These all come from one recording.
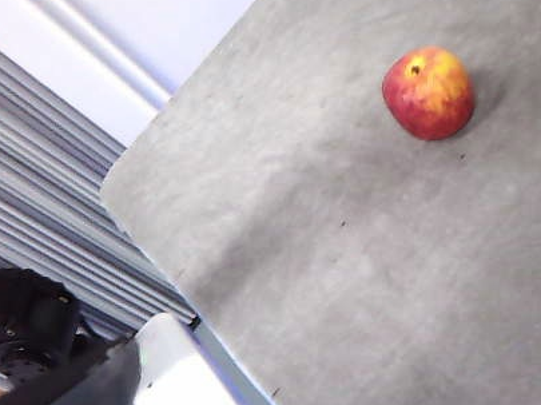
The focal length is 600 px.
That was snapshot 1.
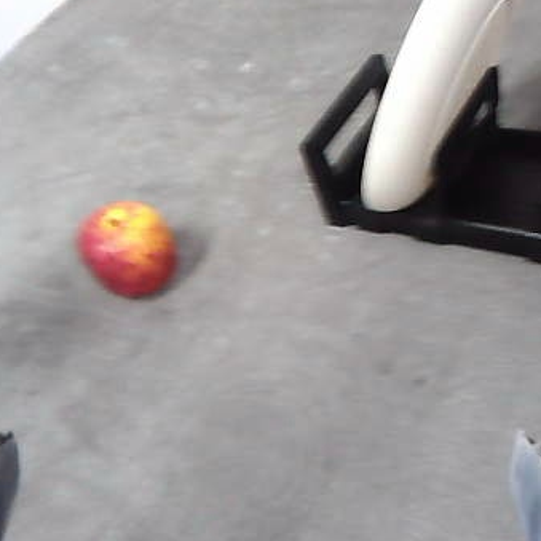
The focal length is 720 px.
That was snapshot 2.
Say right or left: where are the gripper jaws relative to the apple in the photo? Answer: right
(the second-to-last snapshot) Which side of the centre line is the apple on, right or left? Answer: right
